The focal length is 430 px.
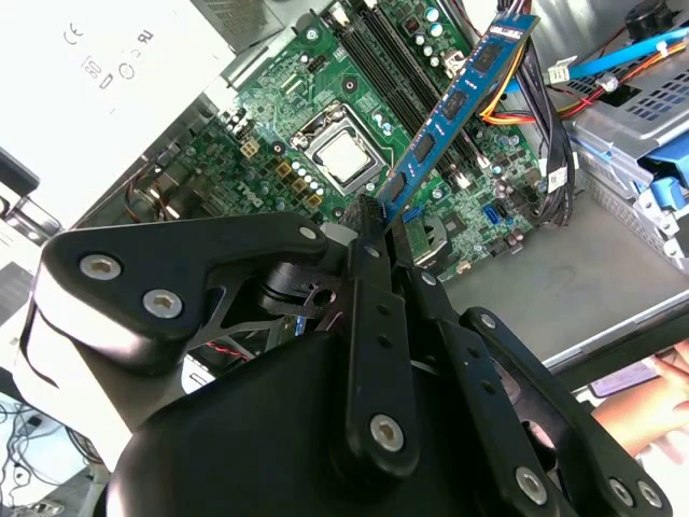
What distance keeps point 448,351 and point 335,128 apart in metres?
0.264

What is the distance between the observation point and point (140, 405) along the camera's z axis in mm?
71

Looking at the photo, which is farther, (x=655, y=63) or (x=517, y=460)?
(x=655, y=63)

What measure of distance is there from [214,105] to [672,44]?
29.8cm

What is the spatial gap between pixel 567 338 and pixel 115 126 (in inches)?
11.36

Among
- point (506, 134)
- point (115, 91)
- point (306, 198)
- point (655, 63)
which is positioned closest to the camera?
point (115, 91)

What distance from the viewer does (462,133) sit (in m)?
0.311

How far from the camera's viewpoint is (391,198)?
161 millimetres

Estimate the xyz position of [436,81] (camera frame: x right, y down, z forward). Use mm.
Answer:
(67, -125, 305)

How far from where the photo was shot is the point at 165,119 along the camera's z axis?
191 millimetres

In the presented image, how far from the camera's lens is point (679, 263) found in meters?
0.245

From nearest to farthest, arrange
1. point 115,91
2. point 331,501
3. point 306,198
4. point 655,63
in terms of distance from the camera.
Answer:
1. point 331,501
2. point 115,91
3. point 655,63
4. point 306,198

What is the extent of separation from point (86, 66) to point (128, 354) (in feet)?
0.536

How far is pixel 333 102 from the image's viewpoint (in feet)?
1.053

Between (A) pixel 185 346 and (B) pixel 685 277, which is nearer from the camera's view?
(A) pixel 185 346

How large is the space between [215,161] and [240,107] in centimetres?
5.0

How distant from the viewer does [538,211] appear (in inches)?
13.22

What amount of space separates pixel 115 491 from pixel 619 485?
0.295ft

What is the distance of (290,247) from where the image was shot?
10.7cm

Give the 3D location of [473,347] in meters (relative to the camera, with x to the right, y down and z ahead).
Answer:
(0.030, 0.021, 0.098)

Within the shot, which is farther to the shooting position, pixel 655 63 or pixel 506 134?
pixel 506 134

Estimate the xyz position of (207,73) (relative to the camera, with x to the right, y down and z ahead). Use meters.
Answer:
(-0.058, -0.077, 0.180)

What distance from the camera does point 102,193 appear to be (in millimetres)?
211
